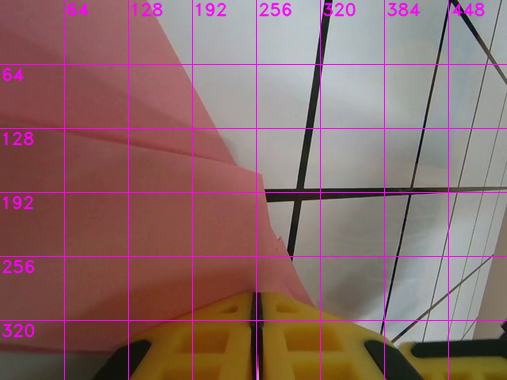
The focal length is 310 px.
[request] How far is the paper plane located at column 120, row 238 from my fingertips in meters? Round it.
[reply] 0.05
